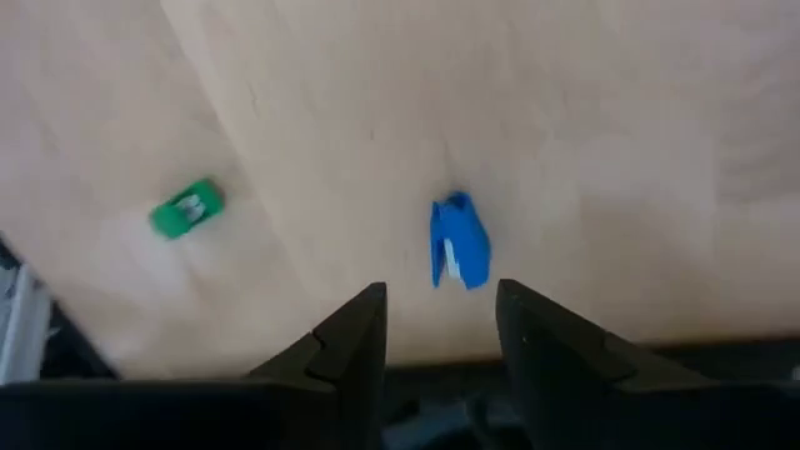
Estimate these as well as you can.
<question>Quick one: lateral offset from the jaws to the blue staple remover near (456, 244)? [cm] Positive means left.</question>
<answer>-1.2</answer>
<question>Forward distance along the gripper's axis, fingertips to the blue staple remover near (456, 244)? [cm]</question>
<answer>5.7</answer>
